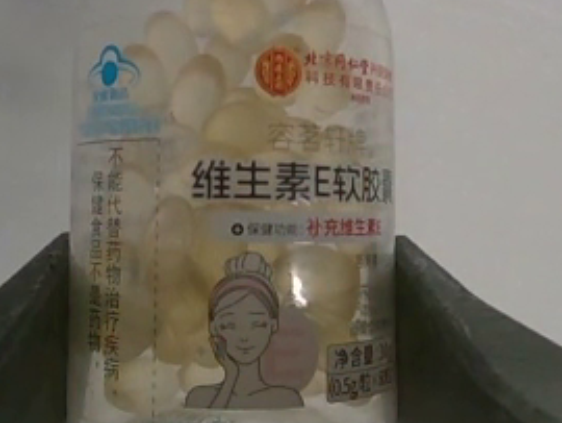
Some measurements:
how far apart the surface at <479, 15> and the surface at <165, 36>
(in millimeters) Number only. 100
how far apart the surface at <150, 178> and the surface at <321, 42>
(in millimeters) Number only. 30
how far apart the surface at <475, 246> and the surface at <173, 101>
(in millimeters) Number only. 133
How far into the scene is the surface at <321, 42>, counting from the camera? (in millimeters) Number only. 111
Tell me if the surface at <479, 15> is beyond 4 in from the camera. Yes.
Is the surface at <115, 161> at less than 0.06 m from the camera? No.
